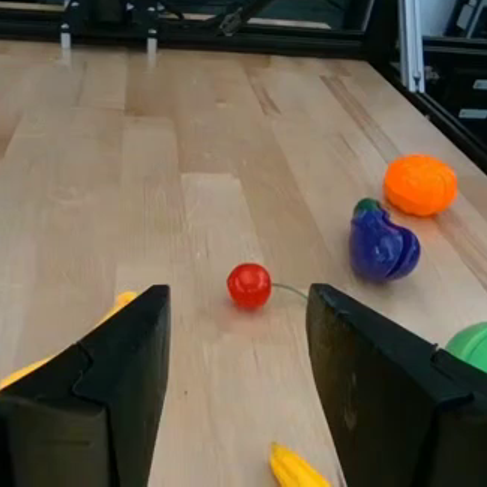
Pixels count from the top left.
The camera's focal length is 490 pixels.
What's the range from the camera to the small red ball at 247,279? Round it.
=> 0.27 m
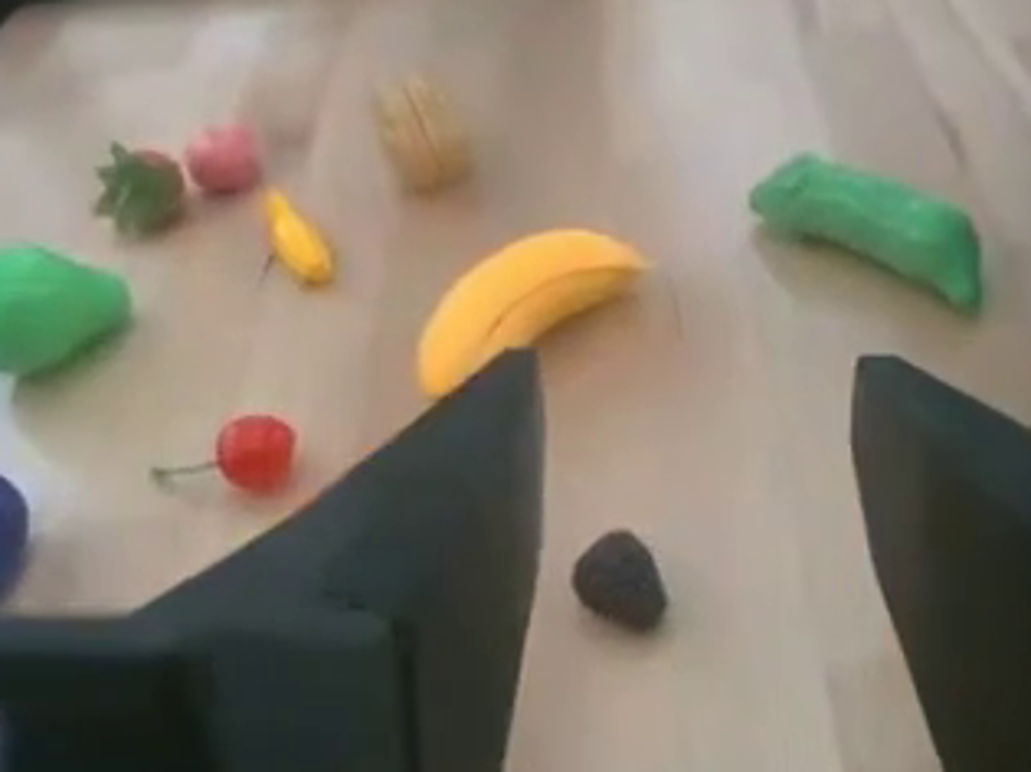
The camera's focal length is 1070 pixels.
What's the range from the camera to the small black berry at 620,587? Round it.
=> 0.29 m
